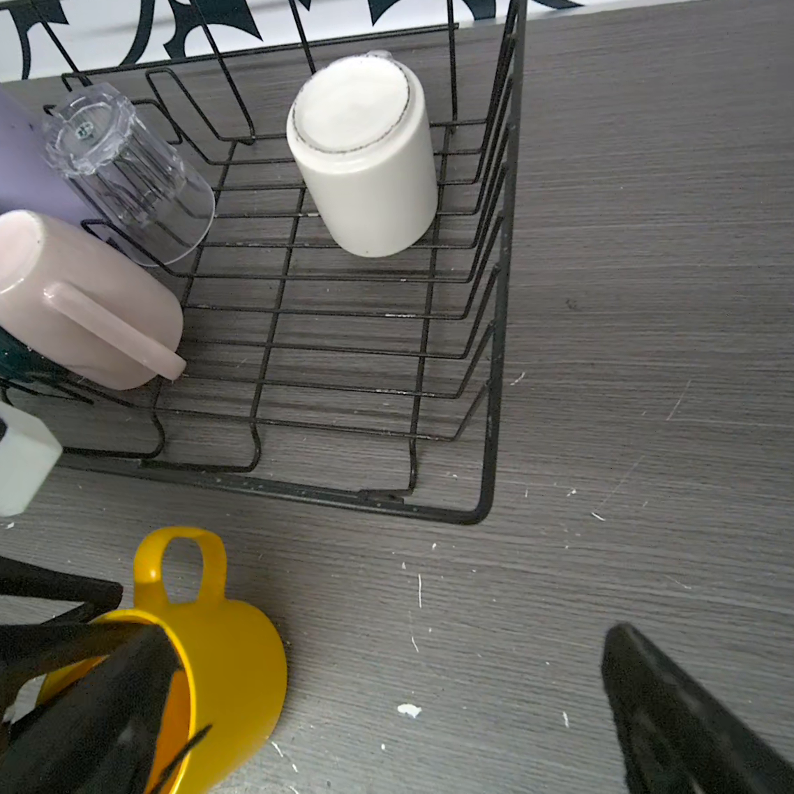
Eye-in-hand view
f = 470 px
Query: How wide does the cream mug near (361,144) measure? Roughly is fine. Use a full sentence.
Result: Width-wise, the cream mug near (361,144) comes in at 3in.
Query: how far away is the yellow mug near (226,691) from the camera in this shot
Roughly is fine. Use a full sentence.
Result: The yellow mug near (226,691) lies at roughly 8in from the camera.
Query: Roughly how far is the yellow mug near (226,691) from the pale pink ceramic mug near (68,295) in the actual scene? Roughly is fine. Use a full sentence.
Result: The segment joining the yellow mug near (226,691) and the pale pink ceramic mug near (68,295) has a length of 8in.
